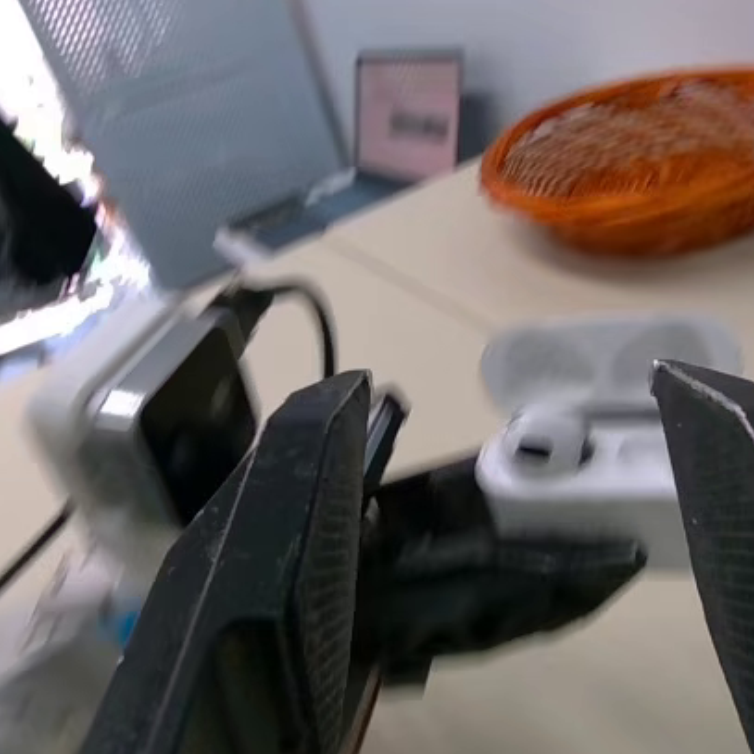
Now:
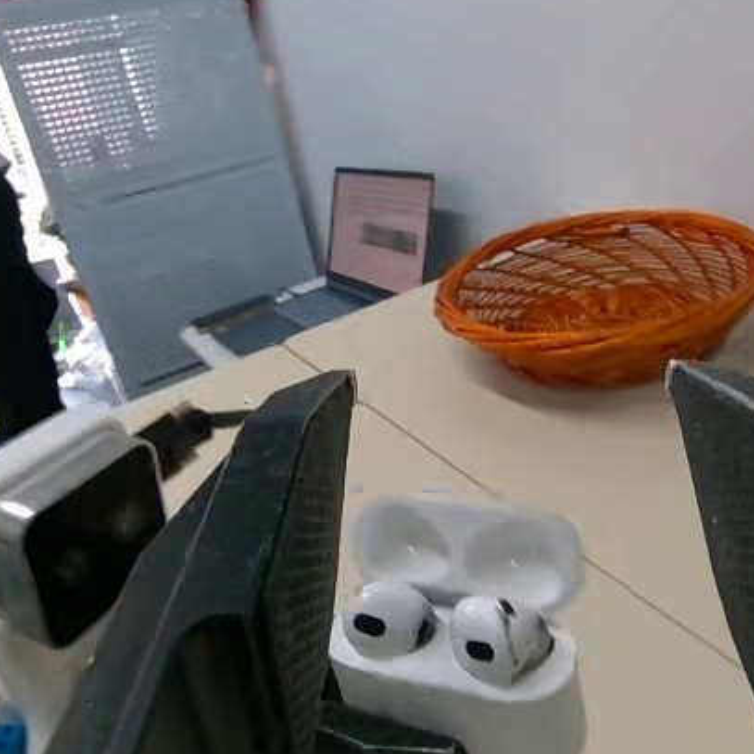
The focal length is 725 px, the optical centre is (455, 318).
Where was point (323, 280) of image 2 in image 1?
[352, 171]
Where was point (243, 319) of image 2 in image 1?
[274, 217]
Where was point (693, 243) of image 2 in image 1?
[753, 99]
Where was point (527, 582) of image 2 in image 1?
hidden
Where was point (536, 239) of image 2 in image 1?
[580, 107]
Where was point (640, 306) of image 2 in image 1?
[696, 170]
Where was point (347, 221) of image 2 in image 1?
[373, 108]
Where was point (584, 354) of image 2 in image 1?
[645, 220]
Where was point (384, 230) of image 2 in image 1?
[413, 114]
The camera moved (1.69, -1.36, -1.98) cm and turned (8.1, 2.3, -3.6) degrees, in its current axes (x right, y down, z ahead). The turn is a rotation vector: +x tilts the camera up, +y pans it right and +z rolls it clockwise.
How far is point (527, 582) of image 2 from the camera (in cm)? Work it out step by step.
In image 1: hidden, so can't triangulate
Depth by eye ~ 14.2 cm
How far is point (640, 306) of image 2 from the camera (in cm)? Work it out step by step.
In image 1: (696, 170)
Lens distortion: small
Without the rotation = (696, 170) rotated by (-8.1, -2.3, 3.6) degrees = (666, 290)
Parallax in x = 666 - 640 = 26 px
Pixels from centre = 666 - 455 = 211 px
Depth = (focal length * move right - pixels from centre * move ahead) / parallax = (725 * 1.69 - 211 * (-1.98)) / 26 = (1225.25 - (-417.78)) / 26 = 1643.03 / 26 = 63.2 cm
